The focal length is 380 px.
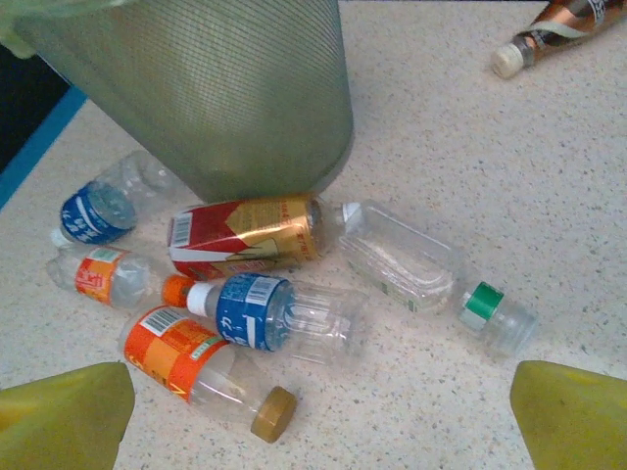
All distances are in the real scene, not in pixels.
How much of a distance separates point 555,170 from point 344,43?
317mm

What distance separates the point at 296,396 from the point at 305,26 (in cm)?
29.0

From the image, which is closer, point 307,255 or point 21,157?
point 307,255

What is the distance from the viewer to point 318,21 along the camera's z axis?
10.94 inches

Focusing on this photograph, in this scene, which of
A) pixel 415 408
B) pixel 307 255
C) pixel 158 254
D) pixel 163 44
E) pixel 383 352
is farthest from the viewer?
pixel 158 254

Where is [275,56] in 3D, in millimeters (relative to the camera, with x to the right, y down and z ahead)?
(-27, -124, 260)

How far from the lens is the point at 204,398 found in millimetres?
302

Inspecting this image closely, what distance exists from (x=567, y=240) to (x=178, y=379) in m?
0.35

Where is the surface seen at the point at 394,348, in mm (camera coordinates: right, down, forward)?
(68, 93, 327)

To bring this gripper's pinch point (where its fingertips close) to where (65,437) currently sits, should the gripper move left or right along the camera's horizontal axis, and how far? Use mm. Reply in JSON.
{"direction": "left", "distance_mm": 48}

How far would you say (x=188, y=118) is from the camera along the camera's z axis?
0.913 ft

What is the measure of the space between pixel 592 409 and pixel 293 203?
0.29 m

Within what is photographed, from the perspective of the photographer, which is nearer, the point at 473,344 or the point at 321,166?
the point at 473,344

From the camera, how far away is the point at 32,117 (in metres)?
0.62

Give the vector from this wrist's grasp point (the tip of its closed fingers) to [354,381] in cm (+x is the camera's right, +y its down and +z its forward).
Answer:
(3.2, 8.6, 23.0)

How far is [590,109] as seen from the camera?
0.38m

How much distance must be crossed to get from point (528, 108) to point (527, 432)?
406 millimetres

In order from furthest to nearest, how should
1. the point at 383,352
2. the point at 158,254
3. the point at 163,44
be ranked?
the point at 158,254 → the point at 383,352 → the point at 163,44

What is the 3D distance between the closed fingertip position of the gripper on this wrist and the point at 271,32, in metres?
0.23

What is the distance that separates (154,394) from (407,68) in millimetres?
459

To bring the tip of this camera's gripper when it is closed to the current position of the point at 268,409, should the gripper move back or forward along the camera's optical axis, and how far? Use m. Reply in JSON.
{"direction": "forward", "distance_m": 0.196}

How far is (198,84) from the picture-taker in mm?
252

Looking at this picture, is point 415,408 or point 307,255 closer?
point 415,408

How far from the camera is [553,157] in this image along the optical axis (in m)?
0.37

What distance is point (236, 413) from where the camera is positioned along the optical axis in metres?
0.30

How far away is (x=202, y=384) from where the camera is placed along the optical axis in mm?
301

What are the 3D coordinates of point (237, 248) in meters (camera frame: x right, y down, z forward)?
(-0.069, 0.008, 0.342)
